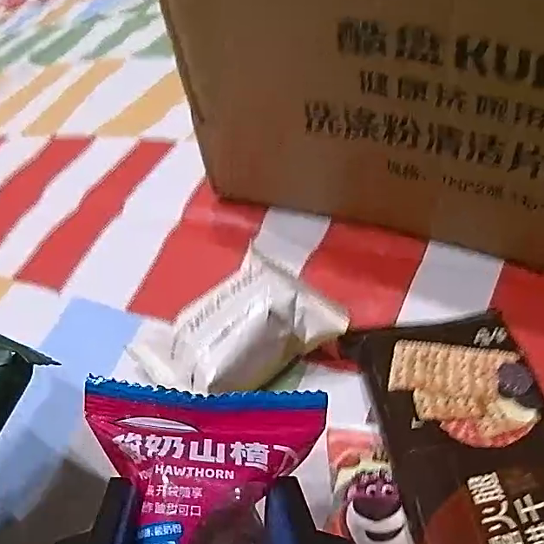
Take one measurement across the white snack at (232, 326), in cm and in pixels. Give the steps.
Real size ≈ 3.6 cm
Opposite edges: (208, 292), (270, 378)
Apparent size = √((270 - 208)² + (378 - 292)²) = 106 px
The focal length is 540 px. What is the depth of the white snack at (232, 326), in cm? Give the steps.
Distance from the camera = focal length · real size / apparent size = 540 · 3.6 / 106 = 18.3 cm
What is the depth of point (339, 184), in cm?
20.4
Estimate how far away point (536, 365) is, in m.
0.166
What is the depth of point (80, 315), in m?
0.229
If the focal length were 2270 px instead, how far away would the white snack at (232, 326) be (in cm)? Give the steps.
Distance from the camera = focal length · real size / apparent size = 2270 · 3.6 / 106 = 77.1 cm
